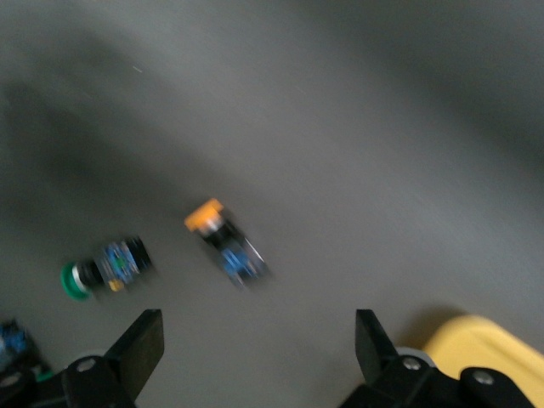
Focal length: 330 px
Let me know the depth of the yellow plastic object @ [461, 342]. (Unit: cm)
33.0 cm
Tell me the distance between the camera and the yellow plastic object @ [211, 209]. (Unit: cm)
30.9 cm
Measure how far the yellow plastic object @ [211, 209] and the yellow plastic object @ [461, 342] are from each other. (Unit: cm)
28.4 cm
